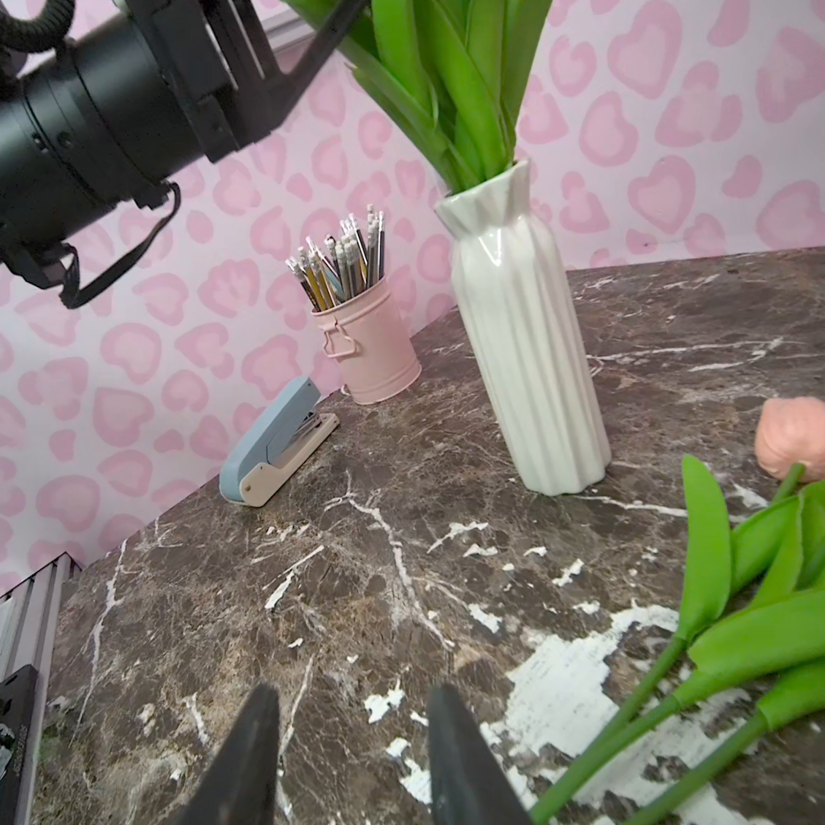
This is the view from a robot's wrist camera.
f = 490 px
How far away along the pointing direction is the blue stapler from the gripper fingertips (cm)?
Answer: 39.9 cm from the fingertips.
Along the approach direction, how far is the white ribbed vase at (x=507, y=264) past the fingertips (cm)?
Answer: About 19.9 cm.
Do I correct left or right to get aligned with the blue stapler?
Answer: left
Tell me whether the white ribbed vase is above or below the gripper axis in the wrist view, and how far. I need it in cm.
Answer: Target offset 4.7 cm up.
